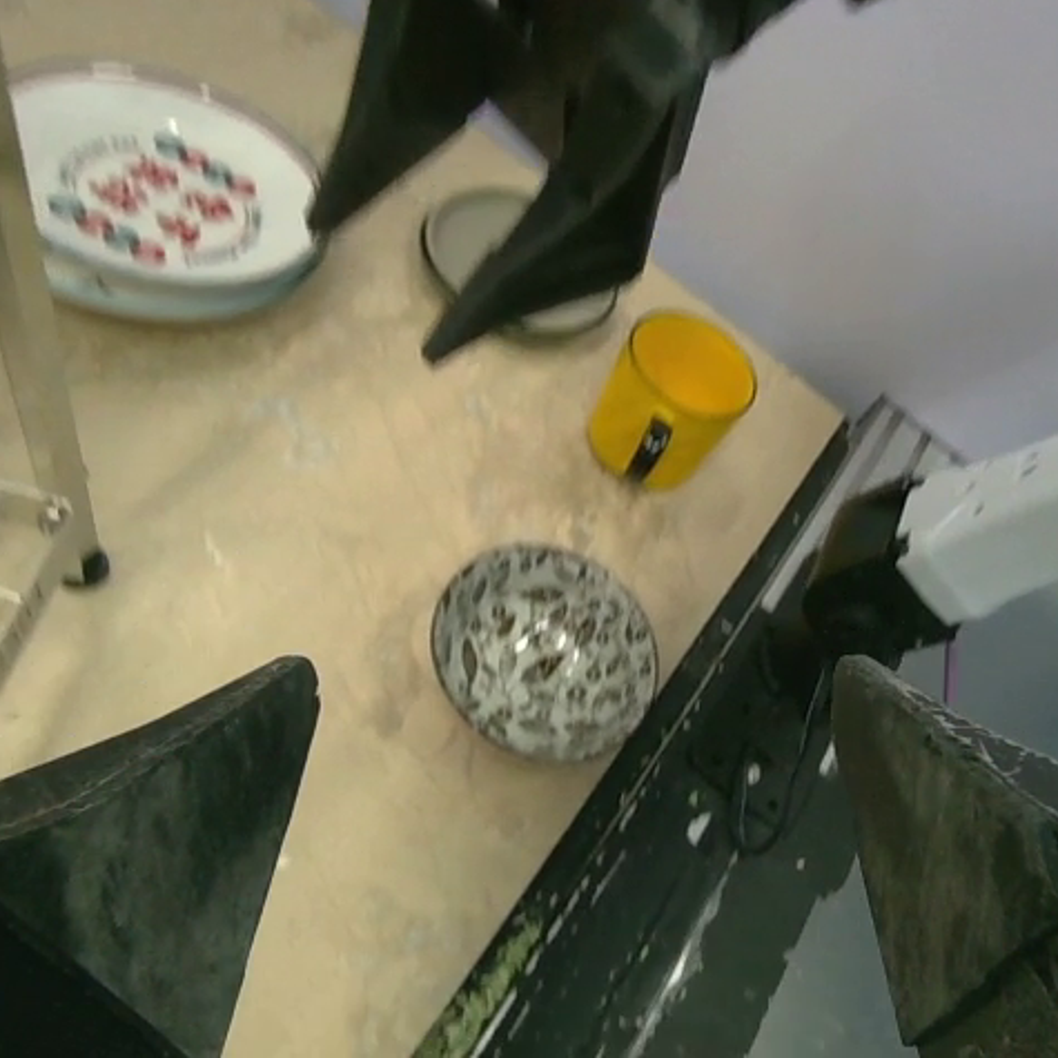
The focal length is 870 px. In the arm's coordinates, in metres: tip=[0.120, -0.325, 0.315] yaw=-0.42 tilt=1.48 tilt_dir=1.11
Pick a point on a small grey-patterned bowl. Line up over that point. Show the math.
Small grey-patterned bowl: pixel (544, 647)
Going straight down, the gripper lands at: (342, 976)
Offset right in the picture: about 0.078 m
Offset up in the picture: about 0.168 m
Picture right, in the arm's axes = (cos(yaw), sin(yaw)) = (cos(-0.42), sin(-0.42)) = (0.913, -0.408)
Picture up, in the arm's axes = (-sin(yaw), cos(yaw)) = (0.408, 0.913)
Move = offset right * picture right + offset up * picture up = 0.078 * (0.913, -0.408) + 0.168 * (0.408, 0.913) = (0.140, 0.122) m
Target = tip + move = (0.120, -0.325) + (0.140, 0.122) = (0.260, -0.203) m
Distance to move = sqrt(0.140^2 + 0.122^2) = 0.186 m
Lined up to begin with (within 0.02 m)? 0.186 >= 0.02, so no
